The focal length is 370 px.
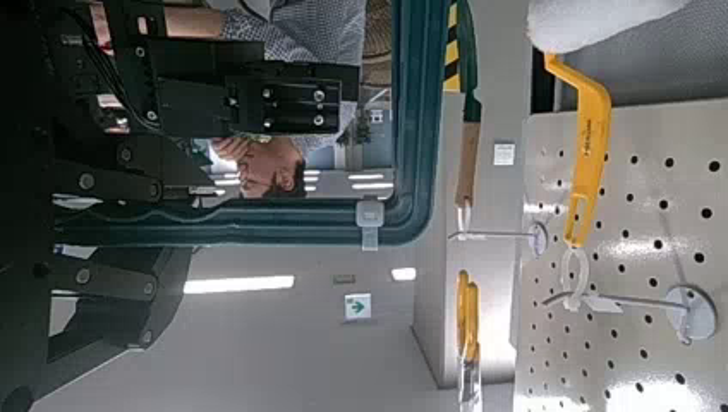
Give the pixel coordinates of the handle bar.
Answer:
(412, 121)

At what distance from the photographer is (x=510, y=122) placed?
202.5 centimetres

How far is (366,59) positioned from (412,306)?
250.6 cm

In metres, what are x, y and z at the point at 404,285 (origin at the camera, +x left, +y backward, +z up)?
(-0.378, -3.714, -0.753)

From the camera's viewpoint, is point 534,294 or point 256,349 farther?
point 256,349

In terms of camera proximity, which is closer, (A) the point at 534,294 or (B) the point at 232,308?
(A) the point at 534,294

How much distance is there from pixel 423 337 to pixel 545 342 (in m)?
2.794

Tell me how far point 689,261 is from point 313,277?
12.237 ft

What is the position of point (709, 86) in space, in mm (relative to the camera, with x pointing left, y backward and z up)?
(-234, -252, 84)

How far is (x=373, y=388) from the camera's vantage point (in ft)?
9.142

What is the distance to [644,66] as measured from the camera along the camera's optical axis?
0.301 metres

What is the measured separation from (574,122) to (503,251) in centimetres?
196.6

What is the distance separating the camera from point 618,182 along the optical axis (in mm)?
295

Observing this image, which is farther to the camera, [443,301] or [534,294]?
[443,301]

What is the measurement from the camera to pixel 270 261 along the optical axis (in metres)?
4.055

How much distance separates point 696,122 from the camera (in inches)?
9.13

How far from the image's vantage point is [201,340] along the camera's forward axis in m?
3.198

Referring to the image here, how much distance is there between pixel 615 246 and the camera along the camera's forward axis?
0.988ft
